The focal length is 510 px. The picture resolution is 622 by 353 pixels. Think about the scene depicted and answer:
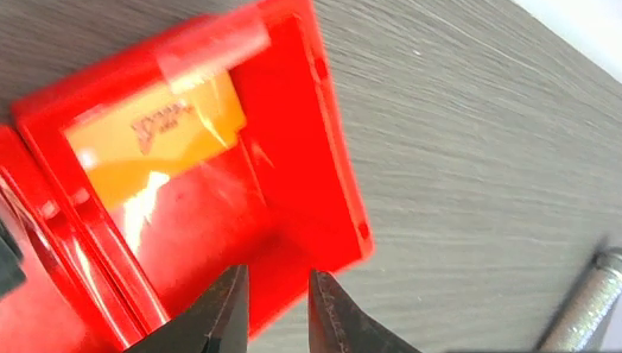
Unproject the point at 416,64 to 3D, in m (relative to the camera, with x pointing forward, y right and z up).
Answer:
(0.382, 0.076, 0.080)

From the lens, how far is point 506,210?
1.732 ft

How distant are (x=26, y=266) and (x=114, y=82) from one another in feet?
0.381

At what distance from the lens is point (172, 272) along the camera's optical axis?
28.5 centimetres

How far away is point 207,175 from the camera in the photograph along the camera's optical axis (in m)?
0.286

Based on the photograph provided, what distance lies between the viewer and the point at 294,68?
22.5cm

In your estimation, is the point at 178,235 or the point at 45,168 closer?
the point at 45,168

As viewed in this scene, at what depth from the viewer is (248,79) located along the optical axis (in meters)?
0.255

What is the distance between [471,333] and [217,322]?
0.514 metres

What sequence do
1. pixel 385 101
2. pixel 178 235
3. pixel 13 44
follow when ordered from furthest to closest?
pixel 385 101 → pixel 178 235 → pixel 13 44

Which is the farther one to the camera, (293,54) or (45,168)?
(293,54)

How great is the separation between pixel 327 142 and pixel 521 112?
0.327 metres

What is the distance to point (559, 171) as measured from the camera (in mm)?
586

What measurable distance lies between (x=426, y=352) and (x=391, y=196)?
191mm

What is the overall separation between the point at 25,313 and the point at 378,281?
0.874ft

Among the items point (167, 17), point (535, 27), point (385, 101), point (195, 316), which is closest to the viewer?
point (195, 316)

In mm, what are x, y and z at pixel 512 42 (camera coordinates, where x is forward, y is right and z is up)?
(457, 172, 115)

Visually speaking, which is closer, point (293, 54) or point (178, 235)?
point (293, 54)

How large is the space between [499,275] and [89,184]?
0.488 metres

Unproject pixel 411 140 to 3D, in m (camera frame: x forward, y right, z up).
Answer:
(0.400, 0.076, 0.027)

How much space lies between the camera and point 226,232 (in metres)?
0.303

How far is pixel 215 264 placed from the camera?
0.997 feet

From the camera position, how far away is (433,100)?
40.6 cm
